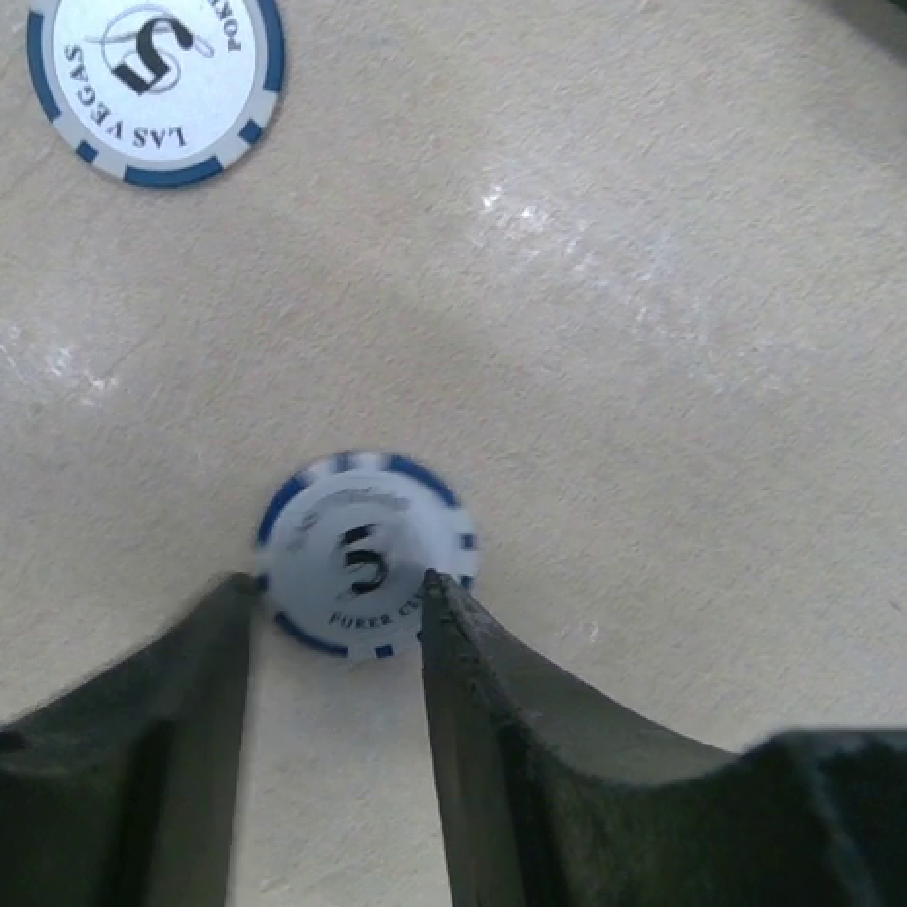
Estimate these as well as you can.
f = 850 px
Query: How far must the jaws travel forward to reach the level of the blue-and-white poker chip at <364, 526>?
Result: 1.2 centimeters
